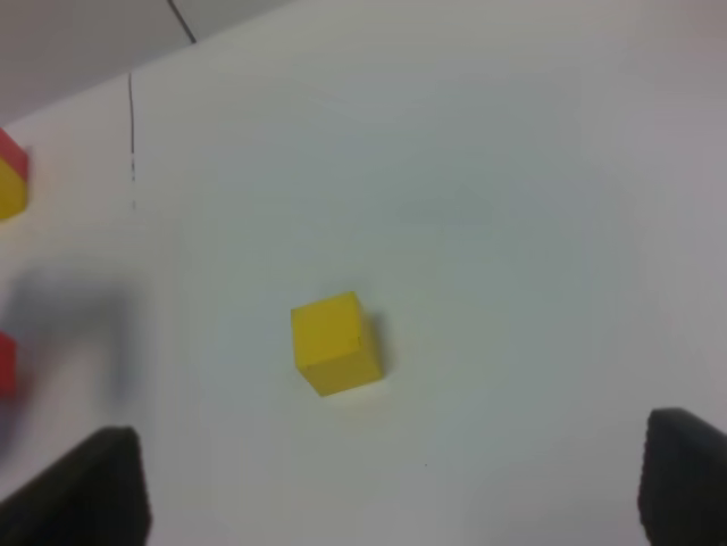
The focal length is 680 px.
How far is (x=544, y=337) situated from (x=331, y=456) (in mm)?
145

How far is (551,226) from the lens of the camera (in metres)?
0.458

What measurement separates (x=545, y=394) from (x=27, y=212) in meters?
0.472

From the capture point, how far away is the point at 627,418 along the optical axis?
371 millimetres

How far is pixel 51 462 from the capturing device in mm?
445

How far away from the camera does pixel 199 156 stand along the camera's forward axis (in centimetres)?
59.8

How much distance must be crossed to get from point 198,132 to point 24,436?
0.294 metres

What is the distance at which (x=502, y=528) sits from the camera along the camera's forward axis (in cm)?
35.3

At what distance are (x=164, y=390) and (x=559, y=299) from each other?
0.263m

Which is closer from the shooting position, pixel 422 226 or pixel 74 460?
pixel 74 460

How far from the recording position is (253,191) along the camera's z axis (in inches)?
21.80

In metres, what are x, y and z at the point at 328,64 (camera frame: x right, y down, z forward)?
(-0.030, -0.196, 0.632)

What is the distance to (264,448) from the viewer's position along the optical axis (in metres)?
0.413

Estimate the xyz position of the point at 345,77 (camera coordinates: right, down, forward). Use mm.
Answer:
(-14, -178, 613)

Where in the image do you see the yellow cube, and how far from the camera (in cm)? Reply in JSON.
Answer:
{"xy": [334, 342], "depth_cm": 38.8}

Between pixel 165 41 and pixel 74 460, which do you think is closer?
pixel 74 460

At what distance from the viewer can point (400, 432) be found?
39.8 cm

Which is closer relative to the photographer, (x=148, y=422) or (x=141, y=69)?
(x=148, y=422)
